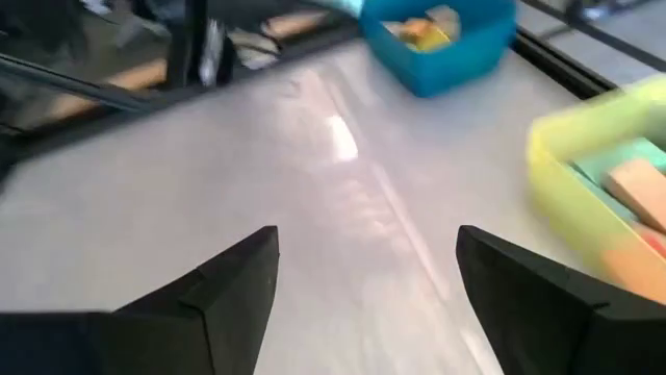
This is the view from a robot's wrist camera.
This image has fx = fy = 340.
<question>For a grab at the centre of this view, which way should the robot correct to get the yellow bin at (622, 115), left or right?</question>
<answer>right</answer>
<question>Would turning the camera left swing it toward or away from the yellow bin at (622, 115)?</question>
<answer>away from</answer>
